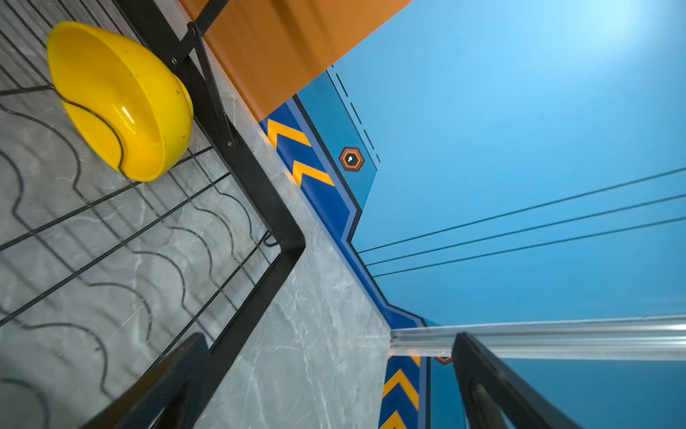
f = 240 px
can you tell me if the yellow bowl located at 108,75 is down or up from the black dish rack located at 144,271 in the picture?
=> Up.
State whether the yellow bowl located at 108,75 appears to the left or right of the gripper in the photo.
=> Left.
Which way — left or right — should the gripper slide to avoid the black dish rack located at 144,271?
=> Right.
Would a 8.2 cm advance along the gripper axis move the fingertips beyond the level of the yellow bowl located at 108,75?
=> No.
